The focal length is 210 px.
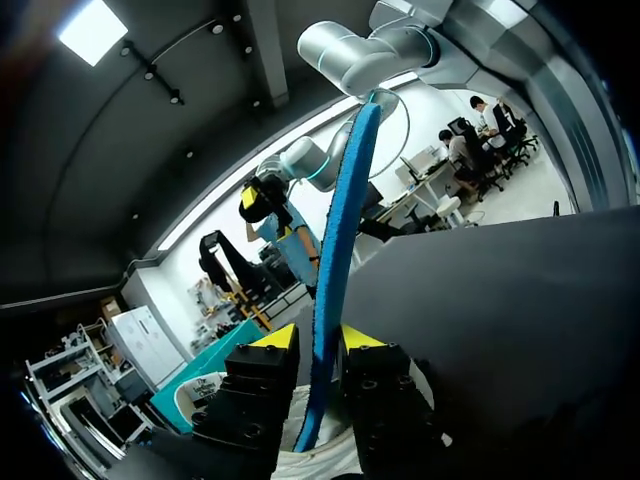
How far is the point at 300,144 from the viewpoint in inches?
21.66

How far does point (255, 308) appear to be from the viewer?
2.474 meters

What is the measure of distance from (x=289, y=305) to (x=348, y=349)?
3226mm

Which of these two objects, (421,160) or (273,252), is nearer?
(273,252)

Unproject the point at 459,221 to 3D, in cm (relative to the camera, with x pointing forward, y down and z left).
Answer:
(216.4, -28.8, -172.5)

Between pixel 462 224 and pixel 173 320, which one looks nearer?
pixel 462 224

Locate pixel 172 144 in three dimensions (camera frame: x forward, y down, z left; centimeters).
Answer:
(223.3, -143.4, 208.1)

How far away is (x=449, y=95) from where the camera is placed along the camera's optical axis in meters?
3.247

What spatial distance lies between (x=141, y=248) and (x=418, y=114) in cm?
573.4

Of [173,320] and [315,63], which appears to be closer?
[315,63]

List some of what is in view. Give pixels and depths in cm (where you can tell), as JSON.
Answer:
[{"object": "white wall", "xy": [450, 110], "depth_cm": 323.9}, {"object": "bright rectangular ceiling panel", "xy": [92, 30]}, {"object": "dark ceiling", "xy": [130, 170]}]

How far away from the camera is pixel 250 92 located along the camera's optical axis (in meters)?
2.441

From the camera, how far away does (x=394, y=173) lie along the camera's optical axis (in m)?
3.219

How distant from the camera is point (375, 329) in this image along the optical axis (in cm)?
36.8

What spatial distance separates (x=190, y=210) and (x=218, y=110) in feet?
5.079

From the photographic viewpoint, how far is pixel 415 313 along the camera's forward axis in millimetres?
319

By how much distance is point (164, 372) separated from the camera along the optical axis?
6.297ft

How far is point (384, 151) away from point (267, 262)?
2627 millimetres
